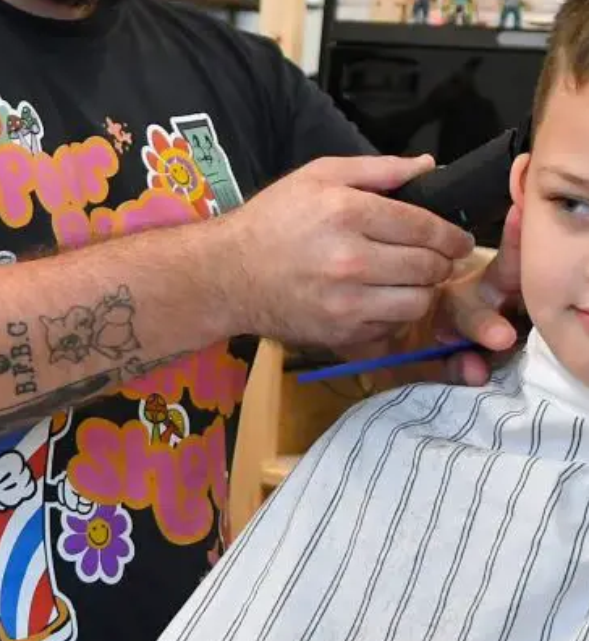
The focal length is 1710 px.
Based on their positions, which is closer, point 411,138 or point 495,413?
point 495,413

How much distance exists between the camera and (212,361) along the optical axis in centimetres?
150

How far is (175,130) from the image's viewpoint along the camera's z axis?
5.00 feet

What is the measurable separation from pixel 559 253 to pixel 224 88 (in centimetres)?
46

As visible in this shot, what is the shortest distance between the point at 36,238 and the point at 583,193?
0.44 metres

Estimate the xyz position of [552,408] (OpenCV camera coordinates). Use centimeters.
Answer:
(20, 7, 136)

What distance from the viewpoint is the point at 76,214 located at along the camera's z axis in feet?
4.61

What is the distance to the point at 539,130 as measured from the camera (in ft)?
4.37

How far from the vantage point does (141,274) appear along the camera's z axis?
4.12 feet

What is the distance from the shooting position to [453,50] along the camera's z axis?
250 centimetres

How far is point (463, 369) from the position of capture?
1453 millimetres

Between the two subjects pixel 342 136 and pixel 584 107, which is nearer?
pixel 584 107

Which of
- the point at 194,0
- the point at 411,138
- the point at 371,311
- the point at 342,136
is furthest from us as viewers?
the point at 194,0

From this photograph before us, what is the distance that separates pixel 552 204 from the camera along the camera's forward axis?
1.29 m

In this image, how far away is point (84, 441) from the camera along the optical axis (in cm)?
137

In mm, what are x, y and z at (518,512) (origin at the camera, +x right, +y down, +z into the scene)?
(173, 147, 1329)

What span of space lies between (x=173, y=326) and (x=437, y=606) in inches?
11.5

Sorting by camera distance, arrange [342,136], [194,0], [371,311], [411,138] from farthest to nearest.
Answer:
[194,0] → [411,138] → [342,136] → [371,311]

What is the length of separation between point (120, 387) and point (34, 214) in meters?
0.18

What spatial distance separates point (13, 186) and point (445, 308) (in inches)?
15.4

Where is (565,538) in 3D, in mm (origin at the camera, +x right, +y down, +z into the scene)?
(206, 165, 1308)

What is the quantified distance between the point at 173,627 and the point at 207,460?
22 cm
